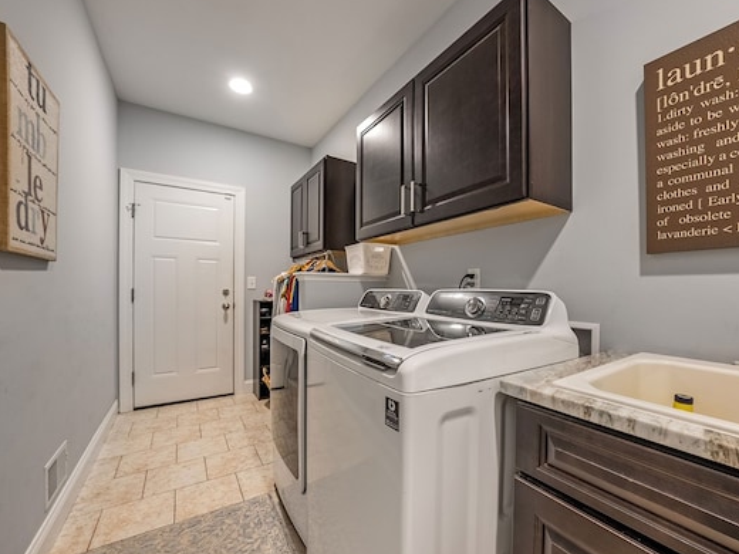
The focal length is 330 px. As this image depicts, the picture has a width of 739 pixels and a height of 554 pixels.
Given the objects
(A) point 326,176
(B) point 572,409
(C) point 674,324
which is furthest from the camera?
(A) point 326,176

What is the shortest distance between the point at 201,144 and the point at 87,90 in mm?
1213

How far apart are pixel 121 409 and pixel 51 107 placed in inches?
97.0

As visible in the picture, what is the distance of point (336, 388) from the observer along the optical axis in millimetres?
995

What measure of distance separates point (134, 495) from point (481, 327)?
2005 millimetres

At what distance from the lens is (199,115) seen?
3.24m

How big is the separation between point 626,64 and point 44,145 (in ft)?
7.30

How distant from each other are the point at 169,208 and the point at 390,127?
2413mm

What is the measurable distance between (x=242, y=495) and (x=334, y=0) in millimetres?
2700

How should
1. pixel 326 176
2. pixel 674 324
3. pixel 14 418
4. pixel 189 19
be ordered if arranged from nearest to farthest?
1. pixel 674 324
2. pixel 14 418
3. pixel 189 19
4. pixel 326 176

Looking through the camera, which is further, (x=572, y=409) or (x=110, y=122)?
(x=110, y=122)

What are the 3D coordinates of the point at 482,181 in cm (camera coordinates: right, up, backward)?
(43, 36, -123)

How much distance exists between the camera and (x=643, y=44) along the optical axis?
1.07 metres

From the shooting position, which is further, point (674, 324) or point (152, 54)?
point (152, 54)

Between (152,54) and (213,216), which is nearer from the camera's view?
(152,54)

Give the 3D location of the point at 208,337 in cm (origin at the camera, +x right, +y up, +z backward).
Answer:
(-153, -59, -335)

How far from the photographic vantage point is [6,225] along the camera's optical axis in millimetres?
1149

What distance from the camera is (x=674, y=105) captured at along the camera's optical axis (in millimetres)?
967

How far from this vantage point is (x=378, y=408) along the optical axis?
79cm

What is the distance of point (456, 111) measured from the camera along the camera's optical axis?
135cm

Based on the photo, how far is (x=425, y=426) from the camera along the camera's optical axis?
0.72 metres

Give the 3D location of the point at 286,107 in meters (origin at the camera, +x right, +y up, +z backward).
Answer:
(-0.70, 1.47, -3.00)

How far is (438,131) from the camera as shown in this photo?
145 centimetres
